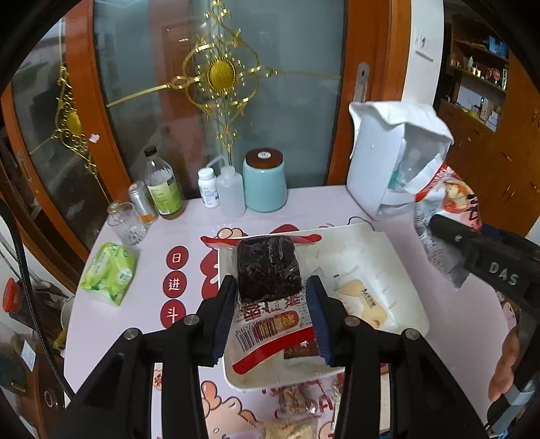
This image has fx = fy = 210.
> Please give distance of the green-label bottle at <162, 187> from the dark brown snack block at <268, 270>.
412 millimetres
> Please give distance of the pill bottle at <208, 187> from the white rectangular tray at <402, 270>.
458 millimetres
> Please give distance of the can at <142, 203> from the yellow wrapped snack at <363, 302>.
541 millimetres
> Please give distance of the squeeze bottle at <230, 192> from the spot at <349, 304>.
338 millimetres
